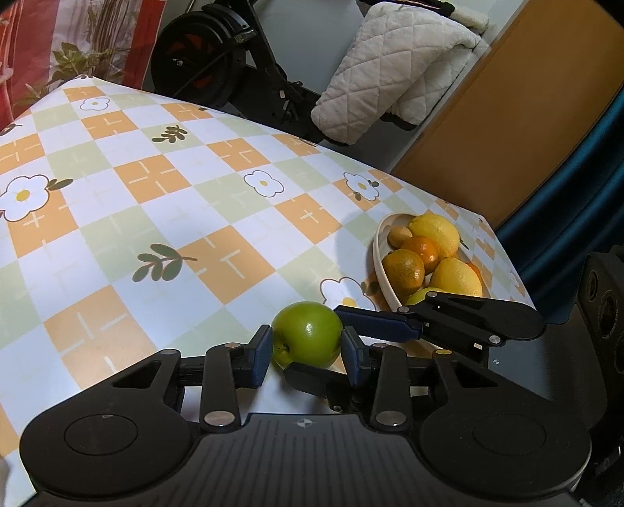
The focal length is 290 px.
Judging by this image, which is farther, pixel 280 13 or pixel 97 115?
pixel 280 13

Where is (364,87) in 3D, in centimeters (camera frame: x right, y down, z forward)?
(15.3, -45.1, 63.9)

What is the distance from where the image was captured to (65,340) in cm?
12.2

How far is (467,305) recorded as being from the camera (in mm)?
172

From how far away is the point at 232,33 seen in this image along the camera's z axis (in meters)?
0.77

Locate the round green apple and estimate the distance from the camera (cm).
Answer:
(307,334), 14.8 cm

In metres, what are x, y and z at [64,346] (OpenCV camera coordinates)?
(-0.138, 0.048, 0.120)

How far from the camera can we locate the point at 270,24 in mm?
951

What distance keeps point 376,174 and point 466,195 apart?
0.35 m

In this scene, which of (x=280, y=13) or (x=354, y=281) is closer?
(x=354, y=281)

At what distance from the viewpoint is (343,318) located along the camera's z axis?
188mm

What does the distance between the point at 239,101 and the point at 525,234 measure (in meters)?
1.07

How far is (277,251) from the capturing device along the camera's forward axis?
0.24 m

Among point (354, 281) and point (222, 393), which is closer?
point (222, 393)

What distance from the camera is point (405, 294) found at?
248 millimetres

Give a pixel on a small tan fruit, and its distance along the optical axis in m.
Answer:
[401, 235], 0.305 m

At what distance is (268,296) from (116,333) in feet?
0.36

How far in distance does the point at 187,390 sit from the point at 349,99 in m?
0.75

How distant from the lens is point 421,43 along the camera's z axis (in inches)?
20.86
